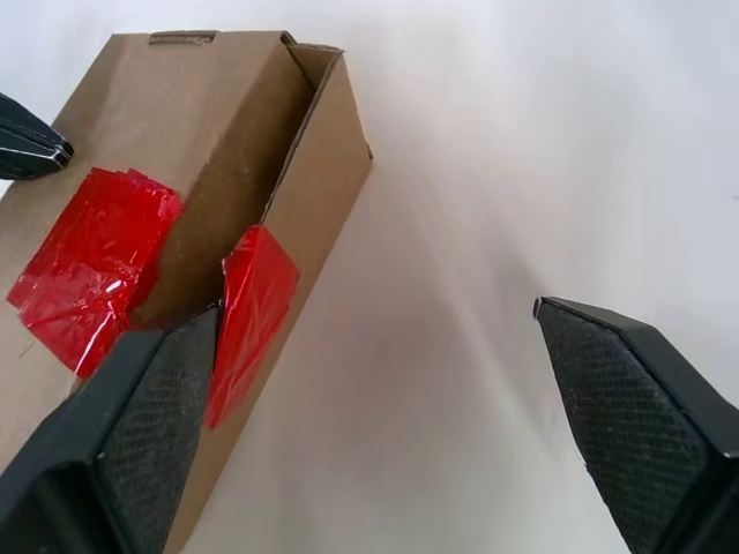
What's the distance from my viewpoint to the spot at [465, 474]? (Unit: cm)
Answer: 11.5cm
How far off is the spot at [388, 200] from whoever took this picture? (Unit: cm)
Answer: 14.9cm
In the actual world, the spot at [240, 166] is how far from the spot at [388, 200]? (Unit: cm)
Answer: 5.4cm
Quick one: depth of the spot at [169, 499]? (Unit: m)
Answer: 0.072m
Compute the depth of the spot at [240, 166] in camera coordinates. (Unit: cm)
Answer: 11.1cm
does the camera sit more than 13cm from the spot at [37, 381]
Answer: No
